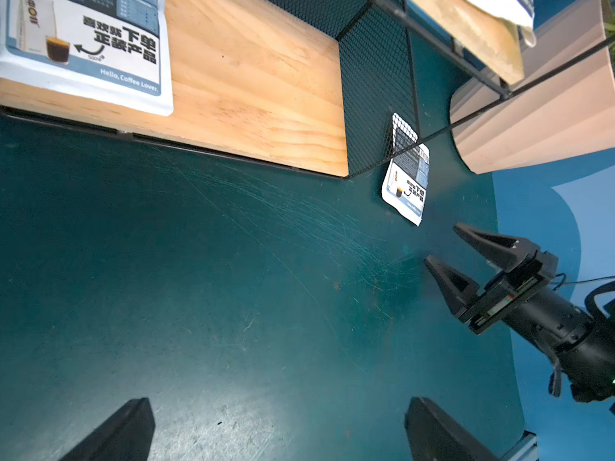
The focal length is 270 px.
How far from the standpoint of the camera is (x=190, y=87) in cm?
20.6

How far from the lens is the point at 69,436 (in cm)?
14.4

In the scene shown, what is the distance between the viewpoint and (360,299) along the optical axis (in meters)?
0.310

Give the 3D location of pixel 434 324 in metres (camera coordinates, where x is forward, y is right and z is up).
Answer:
(0.393, 0.174, -0.124)

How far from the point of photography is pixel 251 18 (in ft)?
0.817

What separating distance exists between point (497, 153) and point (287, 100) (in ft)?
1.218

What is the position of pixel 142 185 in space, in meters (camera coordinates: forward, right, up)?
(0.187, -0.121, 0.031)

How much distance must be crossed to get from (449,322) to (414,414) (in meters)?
0.374

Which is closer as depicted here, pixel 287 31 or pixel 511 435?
pixel 287 31

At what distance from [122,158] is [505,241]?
15.25 inches

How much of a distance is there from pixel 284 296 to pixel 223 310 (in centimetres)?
6.0

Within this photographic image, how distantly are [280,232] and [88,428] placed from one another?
18.9 cm

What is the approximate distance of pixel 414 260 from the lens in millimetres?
384

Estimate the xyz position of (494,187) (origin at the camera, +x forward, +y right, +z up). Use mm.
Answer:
(588, 371, 79)

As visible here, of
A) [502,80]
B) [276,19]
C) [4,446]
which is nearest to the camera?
[4,446]

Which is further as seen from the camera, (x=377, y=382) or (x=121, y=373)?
(x=377, y=382)

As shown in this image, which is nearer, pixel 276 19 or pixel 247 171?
pixel 247 171

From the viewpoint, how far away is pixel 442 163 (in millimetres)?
464

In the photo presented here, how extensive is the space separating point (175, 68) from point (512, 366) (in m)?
0.682

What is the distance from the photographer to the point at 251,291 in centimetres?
22.9

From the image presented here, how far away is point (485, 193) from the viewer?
550mm

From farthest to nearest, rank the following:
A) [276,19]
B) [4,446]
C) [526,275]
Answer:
[526,275]
[276,19]
[4,446]

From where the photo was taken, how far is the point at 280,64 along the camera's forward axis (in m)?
0.262
